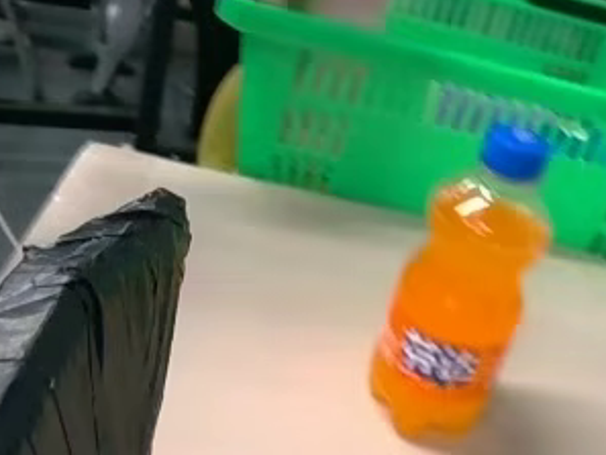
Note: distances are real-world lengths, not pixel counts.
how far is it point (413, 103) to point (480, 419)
0.225 metres
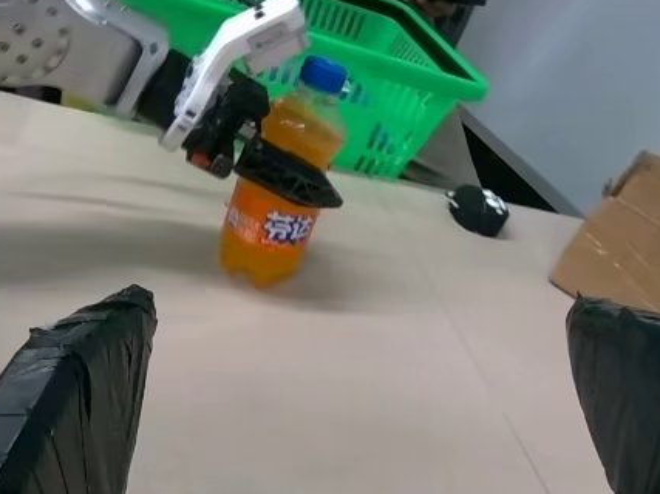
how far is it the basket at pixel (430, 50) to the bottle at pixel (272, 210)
0.387 metres
